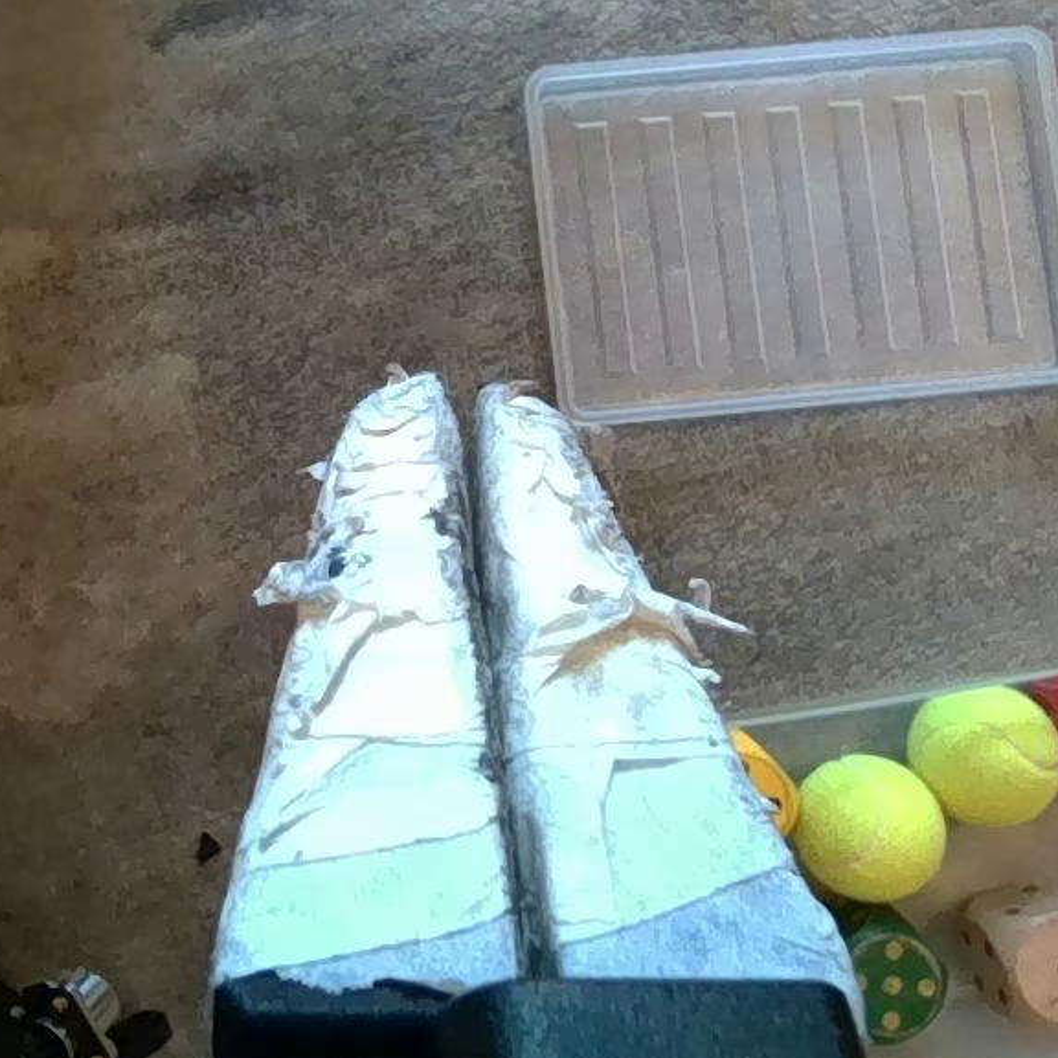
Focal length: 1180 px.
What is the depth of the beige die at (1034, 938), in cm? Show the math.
Physical span ≈ 6.1 cm
Edges: (1034, 886), (1034, 1025)
Apparent span = 1025 - 886 = 139 px
Depth = focal length × physical span / apparent span = 1180 × 6.1 / 139 = 51.8 cm
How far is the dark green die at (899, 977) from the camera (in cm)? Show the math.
Physical span ≈ 5.6 cm
Edges: (880, 907), (916, 1034)
Apparent span = √((916 - 880)² + (1034 - 907)²) = 132 px
Depth = focal length × physical span / apparent span = 1180 × 5.6 / 132 = 50.1 cm
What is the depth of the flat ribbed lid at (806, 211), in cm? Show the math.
Physical span ≈ 18.4 cm
Edges: (792, 46), (823, 406)
Apparent span = √((823 - 792)² + (406 - 46)²) = 361 px
Depth = focal length × physical span / apparent span = 1180 × 18.4 / 361 = 60.1 cm
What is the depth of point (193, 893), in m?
0.582
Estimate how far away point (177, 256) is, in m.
0.605
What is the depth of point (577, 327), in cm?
60.1
